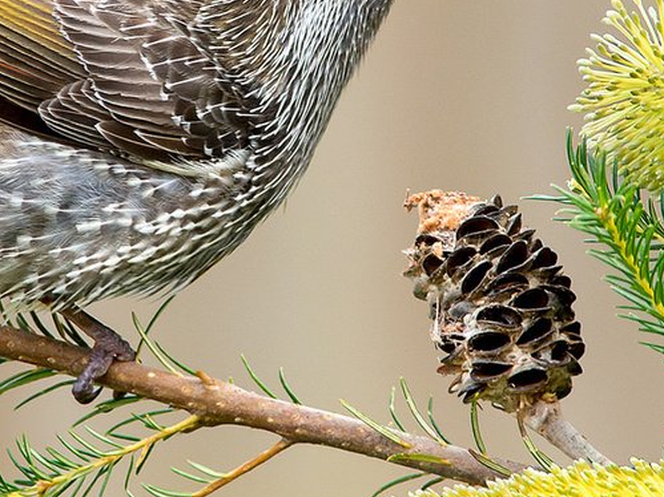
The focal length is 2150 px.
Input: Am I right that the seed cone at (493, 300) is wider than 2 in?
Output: No
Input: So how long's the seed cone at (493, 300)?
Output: Best guess, 2 in.
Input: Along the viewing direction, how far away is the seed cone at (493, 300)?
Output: Roughly 18 in from the viewpoint.
